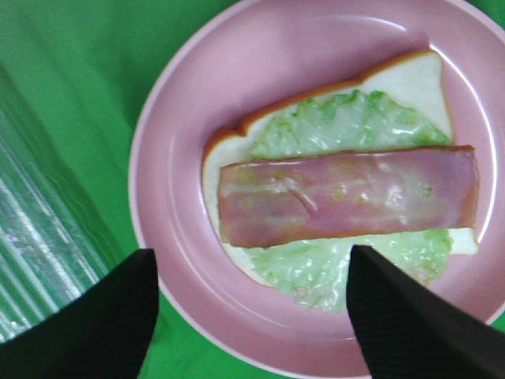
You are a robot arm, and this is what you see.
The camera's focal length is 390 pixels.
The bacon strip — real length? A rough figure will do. 128 millimeters
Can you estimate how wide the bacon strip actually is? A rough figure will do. 44 millimeters
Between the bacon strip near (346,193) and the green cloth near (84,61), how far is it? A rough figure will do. 152 millimeters
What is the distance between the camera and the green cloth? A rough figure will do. 208 millimeters
